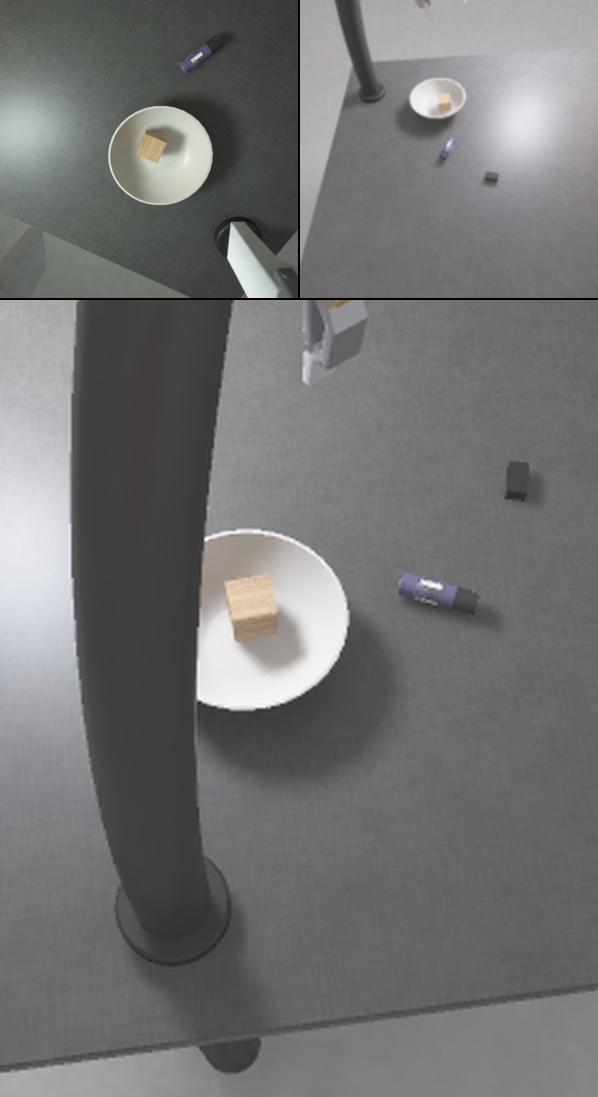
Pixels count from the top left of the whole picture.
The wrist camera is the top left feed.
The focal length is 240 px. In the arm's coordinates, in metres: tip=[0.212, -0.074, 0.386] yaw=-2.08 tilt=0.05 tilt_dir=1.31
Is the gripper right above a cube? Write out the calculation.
Cube: at (151, 146)
Spot straight below the gripper: (145, 123)
Offset right in the image ≈ 0.011 m
Offset up in the image ≈ -0.032 m
Image right, in the arm's axes = (cos(yaw), sin(yaw)) = (cos(-2.08), sin(-2.08)) = (-0.487, -0.873)
Image up, in the arm's axes = (-sin(yaw), cos(yaw)) = (0.873, -0.487)
Move = offset right · image right + offset up · image up = 0.011 · (-0.487, -0.873) + (-0.032) · (0.873, -0.487) = (-0.033, 0.006) m
Goal = tip + move = (0.212, -0.074) + (-0.033, 0.006) = (0.179, -0.068) m
Distance to move = √((-0.033)² + 0.006²) = 0.034 m
Lined up (within 0.02 m)? 0.034 ≥ 0.02, so no
